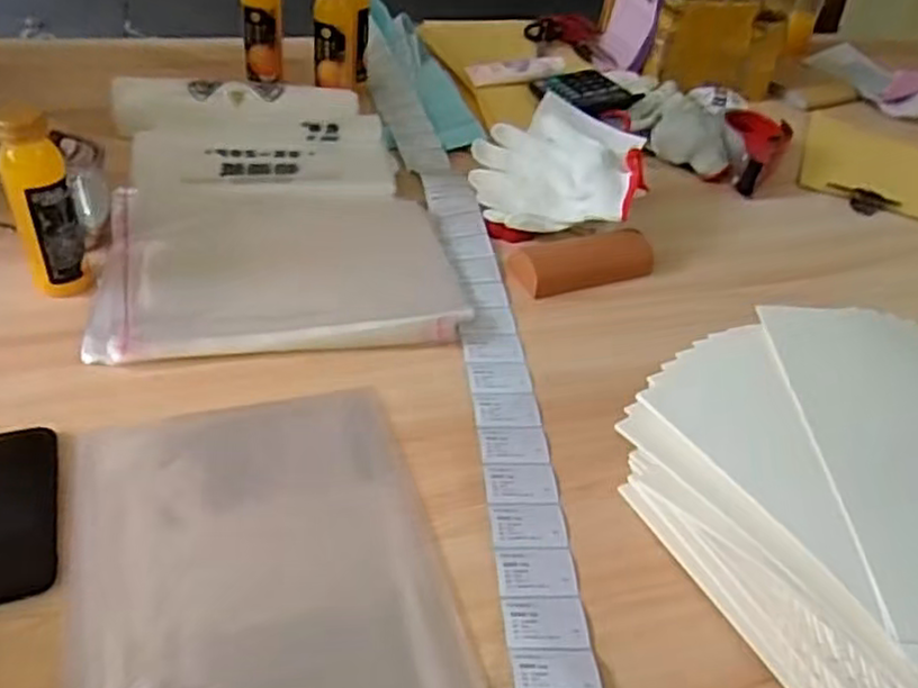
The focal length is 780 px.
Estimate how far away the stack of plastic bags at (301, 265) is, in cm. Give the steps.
Opposite edges: (91, 307), (471, 307)
Physical size ≈ 39.2 cm
Size in pixels = 471 - 91 = 380 px
Depth = focal length · physical size / size in pixels = 780 · 39.2 / 380 = 80.5 cm
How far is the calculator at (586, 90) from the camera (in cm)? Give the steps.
Opposite edges: (529, 87), (643, 96)
Physical size ≈ 16.4 cm
Size in pixels = √((643 - 529)² + (96 - 87)²) = 114 px
Depth = focal length · physical size / size in pixels = 780 · 16.4 / 114 = 112.2 cm
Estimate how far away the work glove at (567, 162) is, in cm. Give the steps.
Opposite edges: (469, 173), (643, 173)
Physical size ≈ 20.3 cm
Size in pixels = 643 - 469 = 174 px
Depth = focal length · physical size / size in pixels = 780 · 20.3 / 174 = 91.0 cm
